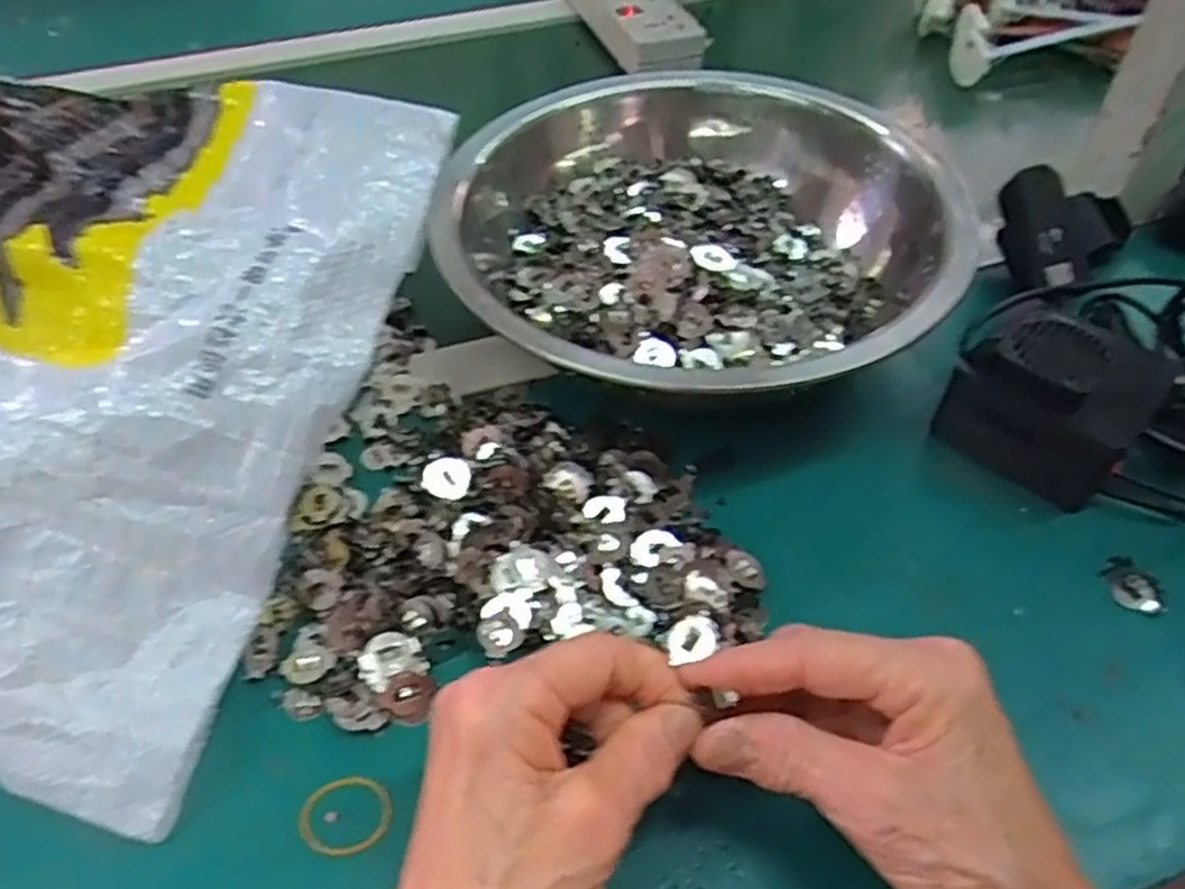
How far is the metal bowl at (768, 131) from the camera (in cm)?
43.7
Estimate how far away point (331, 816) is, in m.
0.291
